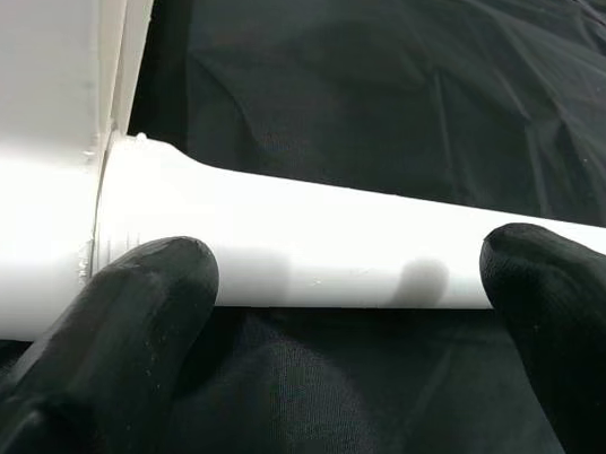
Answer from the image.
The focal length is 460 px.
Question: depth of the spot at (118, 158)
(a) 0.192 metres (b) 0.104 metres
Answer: (b) 0.104 metres

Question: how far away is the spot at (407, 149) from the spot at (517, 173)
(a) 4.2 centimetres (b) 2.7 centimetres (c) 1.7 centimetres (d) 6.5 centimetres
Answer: (d) 6.5 centimetres

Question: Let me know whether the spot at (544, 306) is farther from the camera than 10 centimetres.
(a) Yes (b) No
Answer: (b) No

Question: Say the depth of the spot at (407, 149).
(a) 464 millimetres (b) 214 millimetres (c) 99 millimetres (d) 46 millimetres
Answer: (b) 214 millimetres

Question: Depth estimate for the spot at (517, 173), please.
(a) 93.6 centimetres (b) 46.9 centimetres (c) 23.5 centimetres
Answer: (c) 23.5 centimetres

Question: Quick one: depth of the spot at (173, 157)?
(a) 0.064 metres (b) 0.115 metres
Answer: (b) 0.115 metres

